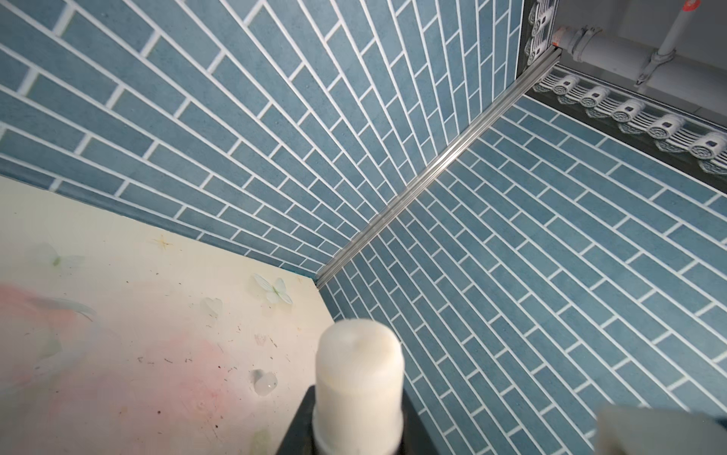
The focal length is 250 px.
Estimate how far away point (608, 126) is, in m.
0.617
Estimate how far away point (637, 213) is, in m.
0.549
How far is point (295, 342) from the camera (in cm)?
55.5
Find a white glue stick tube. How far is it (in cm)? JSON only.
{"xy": [359, 359], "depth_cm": 6.4}
